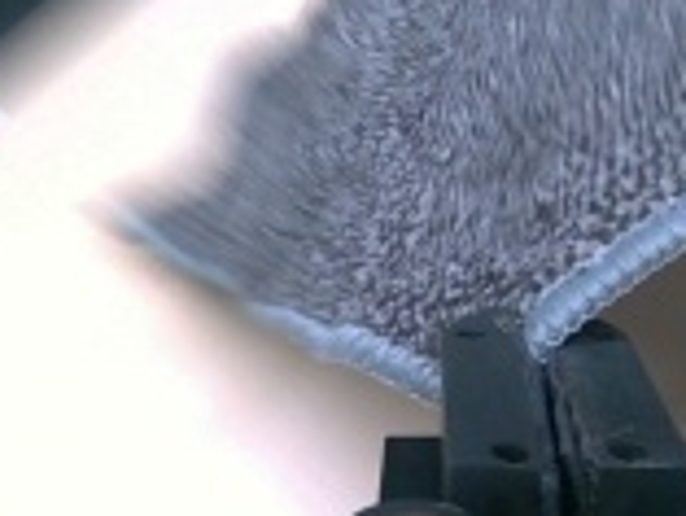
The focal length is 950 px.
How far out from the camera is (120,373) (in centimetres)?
28.0

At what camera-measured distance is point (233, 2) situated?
377mm

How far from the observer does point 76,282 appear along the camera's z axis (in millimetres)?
311

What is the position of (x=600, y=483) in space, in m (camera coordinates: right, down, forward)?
(0.021, 0.019, 0.076)

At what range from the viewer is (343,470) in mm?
233

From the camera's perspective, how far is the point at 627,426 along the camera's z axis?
82mm

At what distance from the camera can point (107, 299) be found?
0.986ft

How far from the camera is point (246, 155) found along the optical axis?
309 millimetres

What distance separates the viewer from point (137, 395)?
27.2cm

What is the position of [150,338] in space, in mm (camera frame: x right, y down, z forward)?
(-55, 24, 283)

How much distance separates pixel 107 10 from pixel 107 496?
22.3 cm

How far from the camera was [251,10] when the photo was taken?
36.9cm

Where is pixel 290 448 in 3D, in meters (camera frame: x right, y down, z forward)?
(-0.013, 0.049, 0.243)
